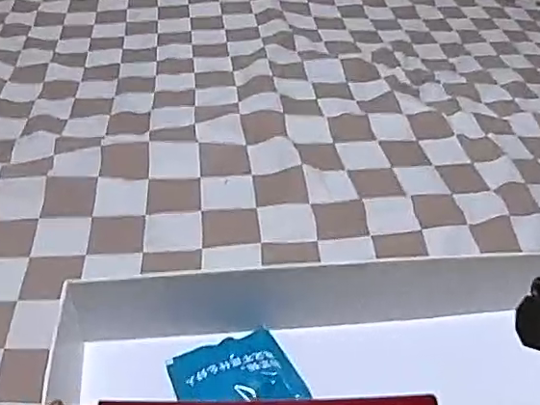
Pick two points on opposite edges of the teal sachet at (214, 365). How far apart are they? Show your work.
Actual size ≈ 6.9 cm
Endpoints: (166, 367), (291, 363)
Size in the image = √((291 - 166)² + (367 - 363)²) = 125 px
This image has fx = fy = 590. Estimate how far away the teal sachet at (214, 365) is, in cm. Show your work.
Distance = focal length × actual size / size in the image = 590 × 6.9 / 125 = 32.6 cm
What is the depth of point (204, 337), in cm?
34.7
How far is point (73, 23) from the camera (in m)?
0.669
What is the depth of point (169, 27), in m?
0.665
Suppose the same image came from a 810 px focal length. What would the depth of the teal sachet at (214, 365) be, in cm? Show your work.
Distance = focal length × actual size / size in the image = 810 × 6.9 / 125 = 44.7 cm
